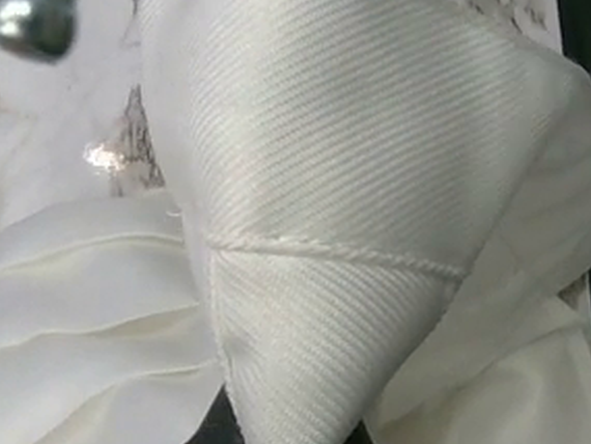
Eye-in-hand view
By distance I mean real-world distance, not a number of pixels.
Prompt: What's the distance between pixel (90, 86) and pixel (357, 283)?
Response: 14.2 inches

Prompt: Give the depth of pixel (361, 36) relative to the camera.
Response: 3.5 inches

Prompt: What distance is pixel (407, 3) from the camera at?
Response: 3.6 inches

